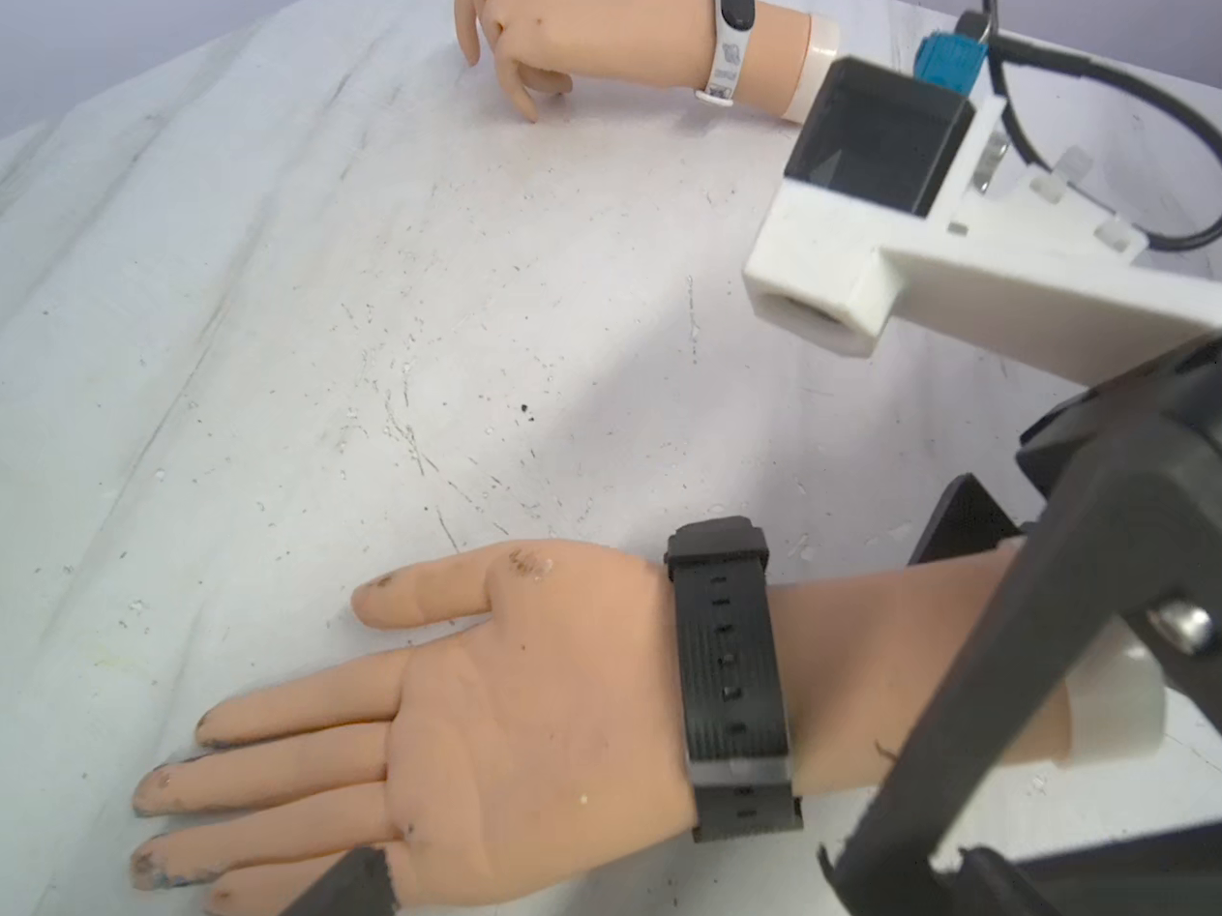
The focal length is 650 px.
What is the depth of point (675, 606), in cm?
16.2
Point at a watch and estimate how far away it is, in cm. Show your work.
Position in the image: (736, 731)
Endpoints: (681, 683), (777, 671)
Span in the image = √((777 − 681)² + (683 − 671)²) = 97 px
Actual span ≈ 2.2 cm
Distance from the camera = focal length × actual span ÷ span in the image = 650 × 2.2 ÷ 97 = 14.7 cm
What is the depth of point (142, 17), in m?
0.418
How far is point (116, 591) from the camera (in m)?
0.225
